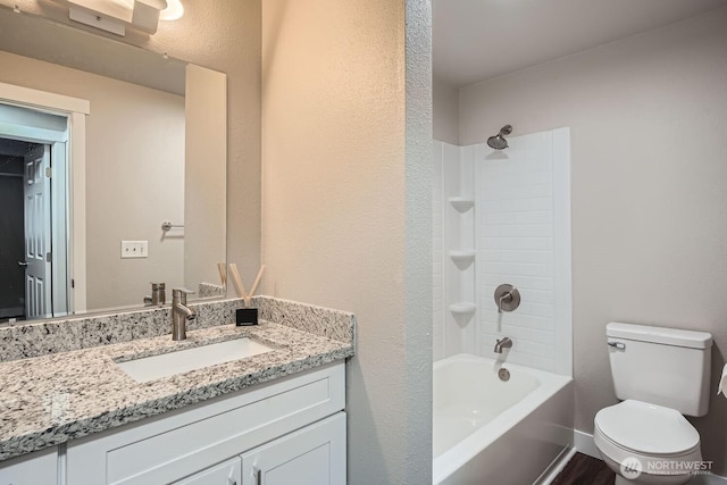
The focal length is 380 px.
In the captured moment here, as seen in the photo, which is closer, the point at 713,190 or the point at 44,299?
the point at 44,299

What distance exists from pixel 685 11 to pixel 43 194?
300 centimetres

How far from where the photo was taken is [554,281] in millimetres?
2533

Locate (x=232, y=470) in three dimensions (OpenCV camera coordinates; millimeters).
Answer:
(-349, 607, 1012)

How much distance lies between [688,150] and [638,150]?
0.22m

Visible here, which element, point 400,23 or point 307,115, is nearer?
point 400,23

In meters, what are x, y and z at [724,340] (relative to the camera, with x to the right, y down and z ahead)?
(1.85, 0.50, 1.95)

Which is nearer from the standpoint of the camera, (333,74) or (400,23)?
(400,23)

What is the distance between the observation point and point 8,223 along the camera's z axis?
115 cm

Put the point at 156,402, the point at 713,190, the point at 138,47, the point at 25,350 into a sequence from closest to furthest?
1. the point at 156,402
2. the point at 25,350
3. the point at 138,47
4. the point at 713,190

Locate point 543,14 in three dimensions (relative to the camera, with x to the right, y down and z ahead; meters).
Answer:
(0.95, -1.20, 2.00)

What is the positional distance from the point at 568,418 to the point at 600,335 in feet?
1.84

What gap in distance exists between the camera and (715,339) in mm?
1971

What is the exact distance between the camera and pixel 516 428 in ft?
5.96

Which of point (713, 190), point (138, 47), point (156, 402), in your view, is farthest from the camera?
point (713, 190)

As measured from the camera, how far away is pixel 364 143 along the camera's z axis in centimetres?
126

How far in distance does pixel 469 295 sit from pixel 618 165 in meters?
1.30

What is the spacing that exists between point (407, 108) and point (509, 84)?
1978mm

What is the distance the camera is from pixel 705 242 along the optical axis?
6.57ft

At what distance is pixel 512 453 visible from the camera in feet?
5.93

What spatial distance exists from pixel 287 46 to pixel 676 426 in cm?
246

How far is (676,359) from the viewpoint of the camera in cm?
197

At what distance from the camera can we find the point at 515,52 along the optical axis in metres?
2.43
